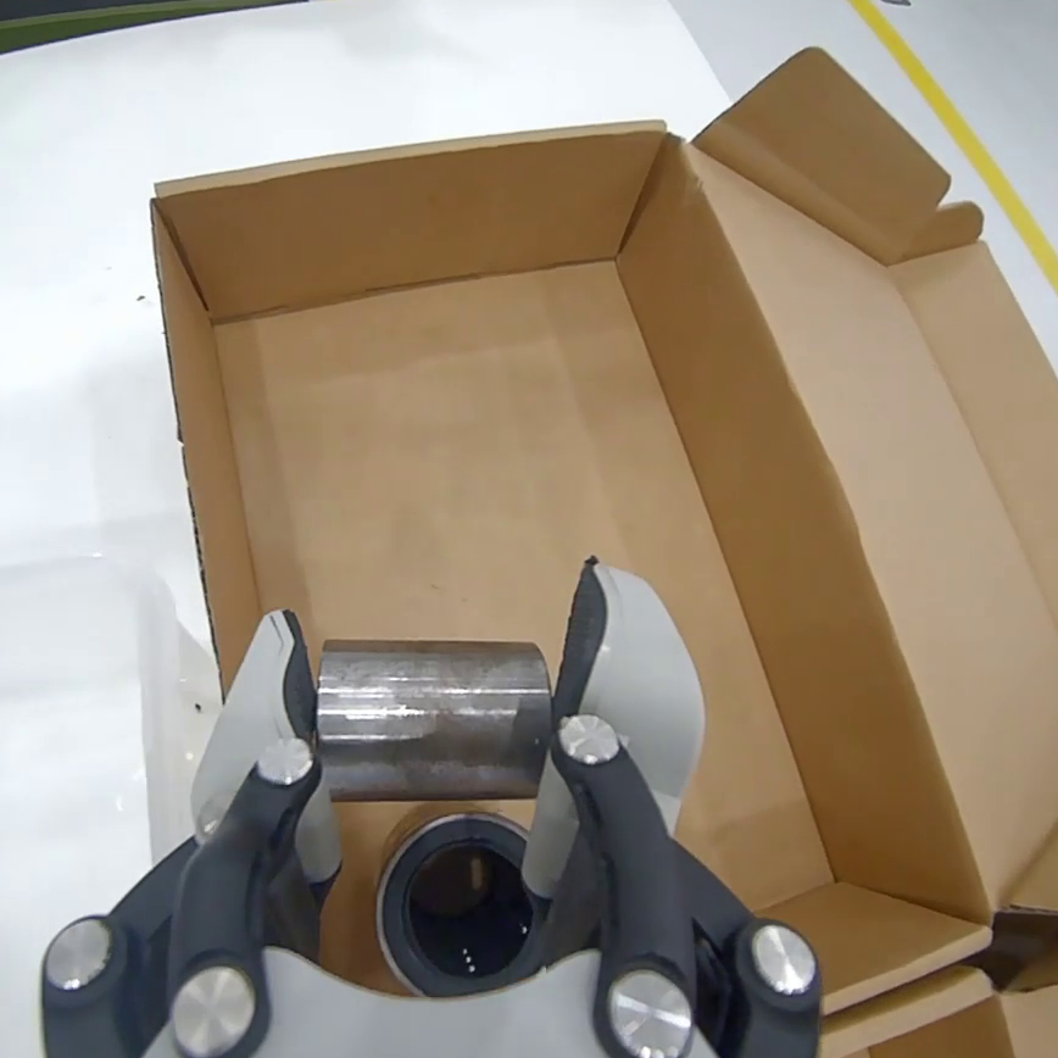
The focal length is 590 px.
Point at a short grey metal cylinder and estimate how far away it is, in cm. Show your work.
Position in the image: (410, 718)
Edge pixels: (434, 641), (434, 800)
Apparent size = 800 - 641 = 159 px
Real size: about 3.2 cm
Distance = focal length * real size / apparent size = 590 * 3.2 / 159 = 11.9 cm
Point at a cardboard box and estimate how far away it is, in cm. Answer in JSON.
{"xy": [735, 366], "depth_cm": 22.4}
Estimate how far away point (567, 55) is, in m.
0.323
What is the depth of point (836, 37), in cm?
124.8
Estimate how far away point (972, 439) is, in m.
0.292
